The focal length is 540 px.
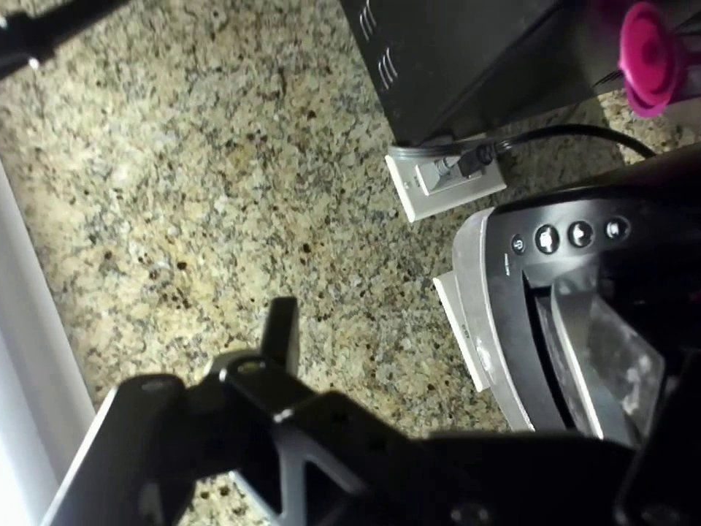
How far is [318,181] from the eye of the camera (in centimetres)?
49.7

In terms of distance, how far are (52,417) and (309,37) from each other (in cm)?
39.6

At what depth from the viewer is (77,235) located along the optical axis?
1.442 feet

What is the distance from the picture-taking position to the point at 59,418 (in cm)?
40.2

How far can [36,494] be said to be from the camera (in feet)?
1.182

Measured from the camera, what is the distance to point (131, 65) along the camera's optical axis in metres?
0.469

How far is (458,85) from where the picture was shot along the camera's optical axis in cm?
32.6

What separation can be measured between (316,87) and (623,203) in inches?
13.02

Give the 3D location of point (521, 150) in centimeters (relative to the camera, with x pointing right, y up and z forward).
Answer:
(17.6, 11.7, 55.6)

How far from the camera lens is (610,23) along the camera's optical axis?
291mm

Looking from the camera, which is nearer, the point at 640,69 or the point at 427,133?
the point at 640,69

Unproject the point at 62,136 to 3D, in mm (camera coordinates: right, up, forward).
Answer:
(-241, 106, 447)

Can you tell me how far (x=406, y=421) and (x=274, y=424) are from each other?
0.410 metres

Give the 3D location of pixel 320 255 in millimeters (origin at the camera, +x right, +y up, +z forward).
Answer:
(-28, 7, 487)

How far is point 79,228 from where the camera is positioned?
44.1 cm

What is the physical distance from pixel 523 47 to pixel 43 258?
0.386 m

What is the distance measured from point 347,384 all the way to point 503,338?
182 mm

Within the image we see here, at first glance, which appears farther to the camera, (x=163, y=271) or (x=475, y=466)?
(x=163, y=271)

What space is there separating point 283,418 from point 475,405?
44.2 cm

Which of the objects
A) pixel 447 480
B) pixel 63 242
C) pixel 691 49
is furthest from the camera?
pixel 63 242

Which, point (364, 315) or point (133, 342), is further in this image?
point (364, 315)

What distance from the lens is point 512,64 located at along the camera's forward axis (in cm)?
29.8

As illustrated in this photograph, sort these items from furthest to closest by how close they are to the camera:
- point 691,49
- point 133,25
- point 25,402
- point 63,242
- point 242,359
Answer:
point 133,25 > point 63,242 > point 25,402 > point 691,49 > point 242,359
